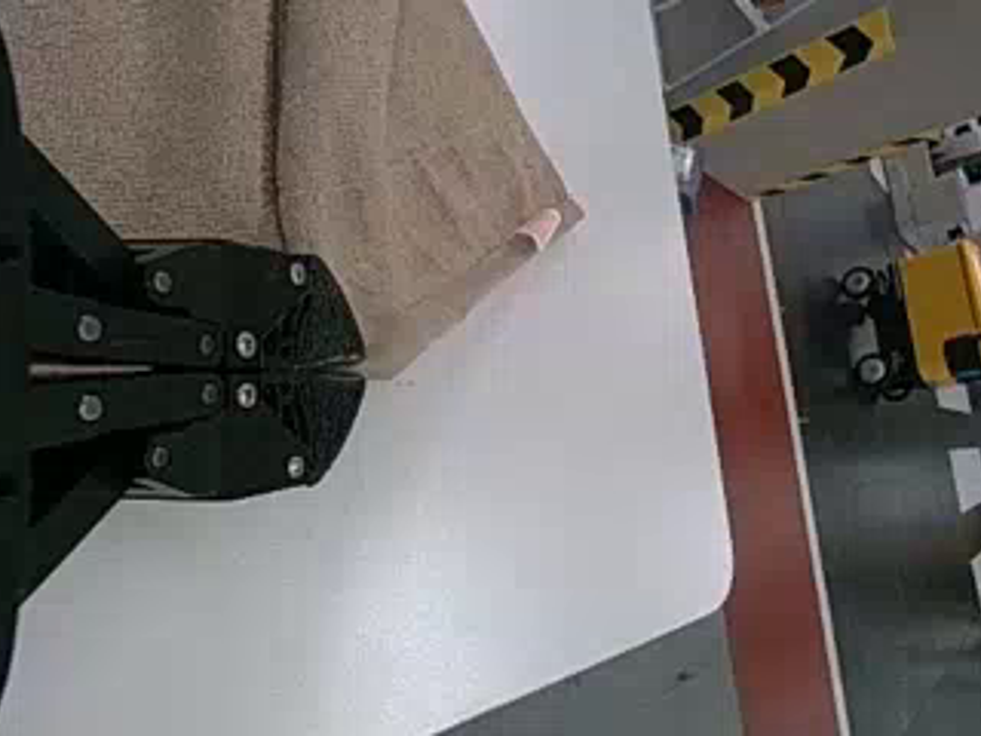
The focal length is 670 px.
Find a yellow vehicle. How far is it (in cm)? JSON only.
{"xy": [927, 332], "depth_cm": 363.9}
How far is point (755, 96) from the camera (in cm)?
220.9
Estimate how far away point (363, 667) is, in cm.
23.5
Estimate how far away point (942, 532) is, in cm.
492.5
